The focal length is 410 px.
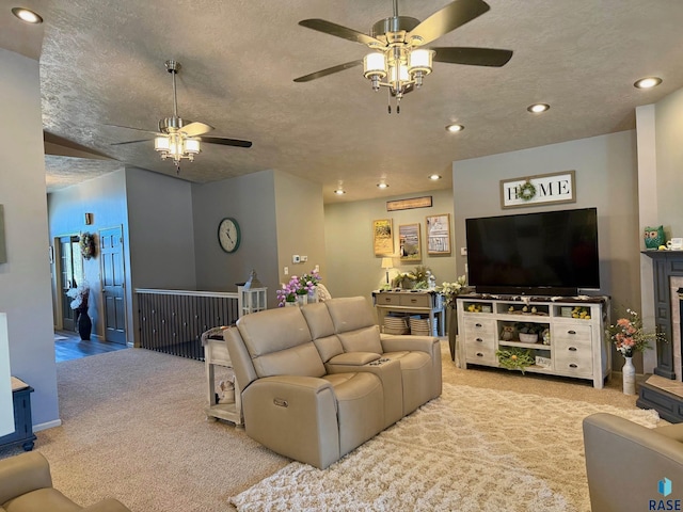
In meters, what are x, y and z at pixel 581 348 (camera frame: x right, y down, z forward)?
(2.35, 0.90, 4.06)

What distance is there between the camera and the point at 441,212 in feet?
23.9

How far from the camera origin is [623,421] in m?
1.74

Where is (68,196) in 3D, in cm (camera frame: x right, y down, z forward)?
(-534, -116, 813)

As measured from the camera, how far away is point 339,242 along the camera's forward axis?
859 cm

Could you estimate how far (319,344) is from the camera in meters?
3.47

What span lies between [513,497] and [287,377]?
4.98ft

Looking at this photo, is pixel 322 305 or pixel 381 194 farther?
pixel 381 194

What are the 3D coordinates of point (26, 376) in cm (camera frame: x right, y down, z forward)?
(-265, 101, 348)

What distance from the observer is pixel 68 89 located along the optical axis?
4324mm

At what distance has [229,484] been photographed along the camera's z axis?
2.54 meters

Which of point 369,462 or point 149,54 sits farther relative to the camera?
point 149,54

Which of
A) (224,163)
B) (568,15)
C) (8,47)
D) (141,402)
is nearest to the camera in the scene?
(568,15)

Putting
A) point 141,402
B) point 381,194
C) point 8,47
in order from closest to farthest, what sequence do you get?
point 8,47 → point 141,402 → point 381,194

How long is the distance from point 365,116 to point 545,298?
2.62m

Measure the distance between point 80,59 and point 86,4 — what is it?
3.23 ft

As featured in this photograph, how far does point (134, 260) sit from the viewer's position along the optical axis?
6848 mm

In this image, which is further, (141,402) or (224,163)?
(224,163)

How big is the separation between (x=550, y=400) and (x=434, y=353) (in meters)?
1.09

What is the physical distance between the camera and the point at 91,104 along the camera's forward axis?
4.61 m

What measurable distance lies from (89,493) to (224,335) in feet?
3.98

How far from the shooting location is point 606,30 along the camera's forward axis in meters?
2.69

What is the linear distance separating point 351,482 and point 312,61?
3.03 metres
